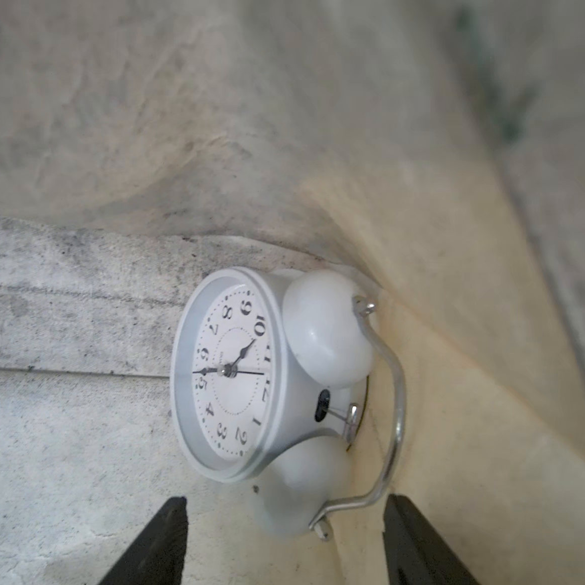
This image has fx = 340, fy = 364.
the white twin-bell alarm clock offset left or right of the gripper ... 0.6 centimeters to the left
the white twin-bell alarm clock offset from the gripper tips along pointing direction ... 6.0 centimeters
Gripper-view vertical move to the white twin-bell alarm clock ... Up
